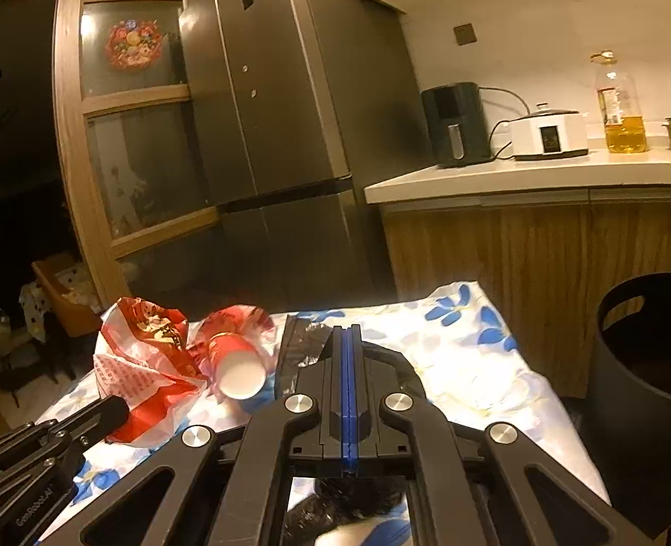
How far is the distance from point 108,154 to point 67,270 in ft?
4.33

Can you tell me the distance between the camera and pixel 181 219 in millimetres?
1306

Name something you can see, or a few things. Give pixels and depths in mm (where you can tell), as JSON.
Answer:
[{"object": "red paper cup", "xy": [235, 369], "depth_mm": 311}, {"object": "crumpled black plastic bag", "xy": [303, 345]}]

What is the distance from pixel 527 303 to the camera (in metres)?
0.80

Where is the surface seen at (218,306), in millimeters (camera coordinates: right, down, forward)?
(-552, 161, 1508)

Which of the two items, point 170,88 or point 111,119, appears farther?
point 170,88

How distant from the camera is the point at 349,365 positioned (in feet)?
0.34

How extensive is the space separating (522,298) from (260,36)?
1.10 meters

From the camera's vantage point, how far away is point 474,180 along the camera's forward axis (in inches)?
30.20

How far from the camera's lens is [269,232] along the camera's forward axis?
1.17 m

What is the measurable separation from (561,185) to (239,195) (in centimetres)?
107.0

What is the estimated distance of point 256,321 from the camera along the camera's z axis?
0.43 metres

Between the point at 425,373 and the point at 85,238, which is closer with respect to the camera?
the point at 425,373

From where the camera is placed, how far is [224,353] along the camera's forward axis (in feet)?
1.03

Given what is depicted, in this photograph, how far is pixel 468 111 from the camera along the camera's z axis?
1005mm

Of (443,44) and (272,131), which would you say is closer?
(272,131)

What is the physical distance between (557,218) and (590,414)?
60.7 cm

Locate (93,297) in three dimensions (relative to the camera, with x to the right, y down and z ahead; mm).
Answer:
(-1447, 167, 1605)
